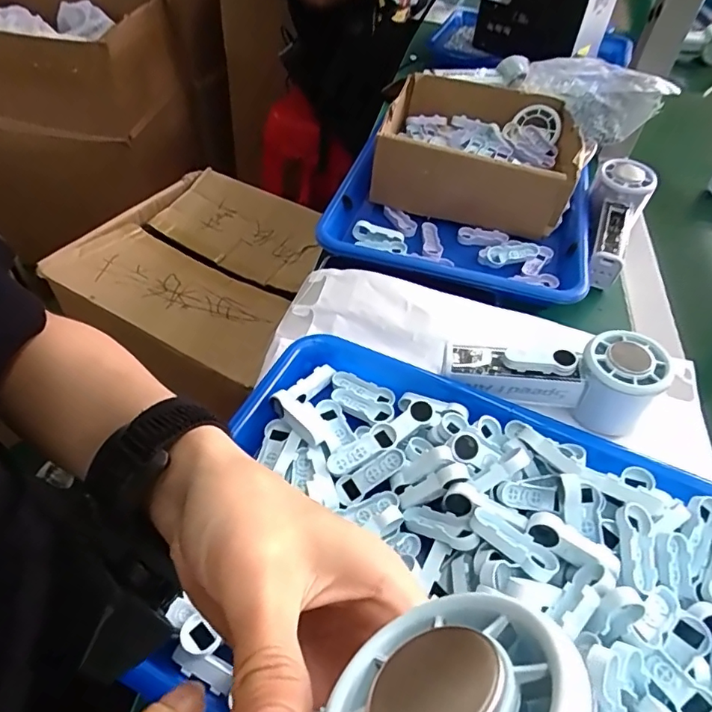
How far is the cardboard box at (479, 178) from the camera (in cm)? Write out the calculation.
Edges: (377, 134), (580, 175)
Physical span ~ 22.8 cm
Span in the image = sqrt((580 - 377)**2 + (175 - 134)**2) = 207 px
Focal length ~ 510 px
Depth = focal length * physical span / span in the image = 510 * 22.8 / 207 = 56.2 cm
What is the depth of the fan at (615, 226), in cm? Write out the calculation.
Edges: (642, 163), (590, 285)
Physical span ~ 13.4 cm
Span in the image = sqrt((642 - 590)**2 + (285 - 163)**2) = 133 px
Depth = focal length * physical span / span in the image = 510 * 13.4 / 133 = 51.4 cm
